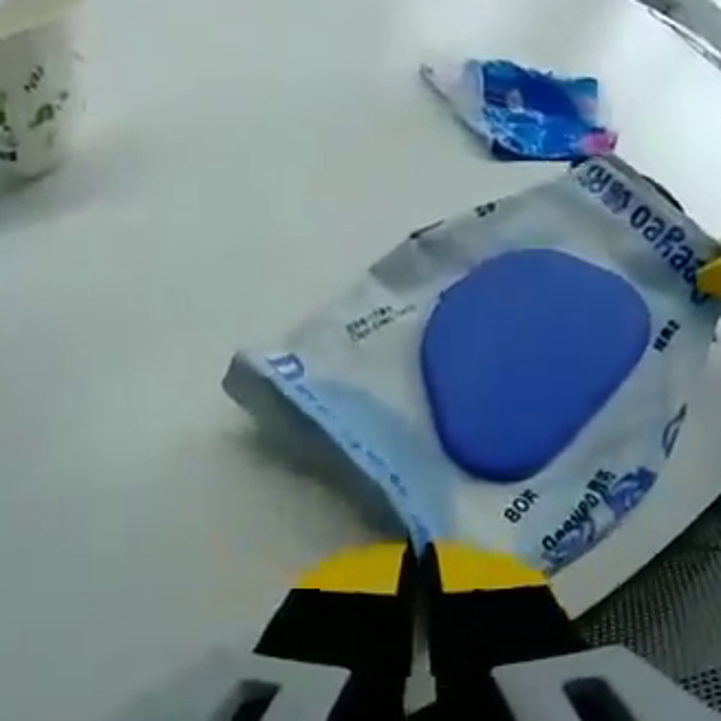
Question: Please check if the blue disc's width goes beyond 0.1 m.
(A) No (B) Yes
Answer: (A) No

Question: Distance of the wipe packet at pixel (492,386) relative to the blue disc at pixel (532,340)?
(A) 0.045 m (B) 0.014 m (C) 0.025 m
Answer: (C) 0.025 m

